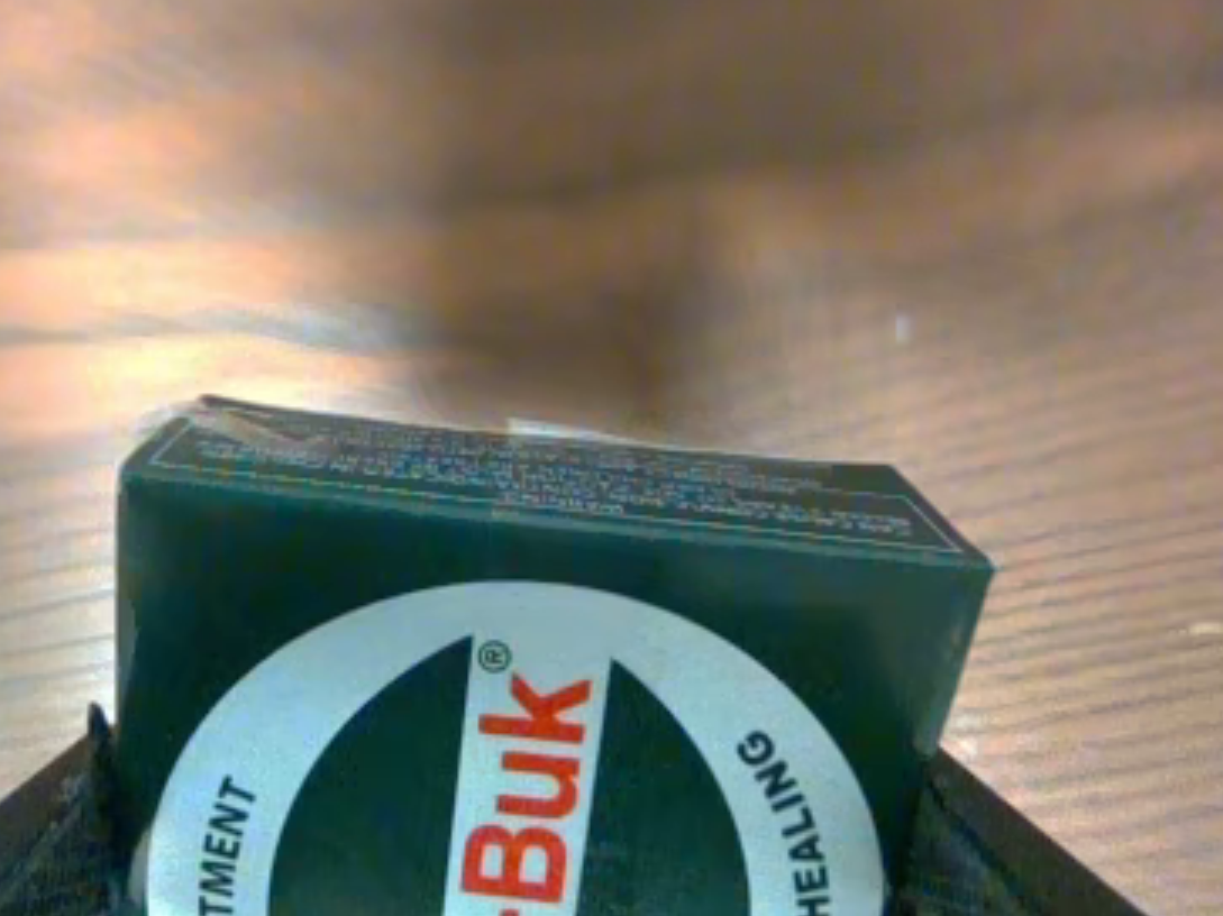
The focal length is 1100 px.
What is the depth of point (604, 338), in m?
0.168
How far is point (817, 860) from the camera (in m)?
0.075
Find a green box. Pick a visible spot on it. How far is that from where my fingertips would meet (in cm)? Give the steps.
Where the fingertips would meet: at (506, 821), depth ≈ 9.5 cm
Green box: at (544, 675), depth ≈ 7.2 cm
Ahead = object depth - fingertip depth = 7.2 - 9.5 = -2.3 cm
Right of the fingertips ≈ 0.3 cm
Down from the fingertips ≈ -1.8 cm
Total distance = sqrt(ahead^2 + right^2 + down^2) = sqrt((-2.3)^2 + 0.3^2 + (-1.8)^2) = 2.9 cm
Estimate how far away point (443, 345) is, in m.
0.169
